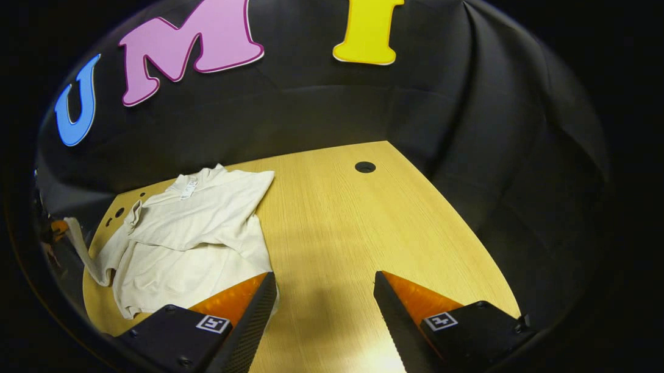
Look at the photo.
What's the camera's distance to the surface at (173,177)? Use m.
0.504 meters
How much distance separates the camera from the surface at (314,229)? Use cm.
35.5 centimeters
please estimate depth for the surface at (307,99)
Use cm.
44.8 centimeters
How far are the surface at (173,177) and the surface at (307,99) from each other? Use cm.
52.0 centimeters
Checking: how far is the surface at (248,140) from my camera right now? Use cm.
49.9 centimeters
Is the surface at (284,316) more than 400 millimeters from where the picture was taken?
No
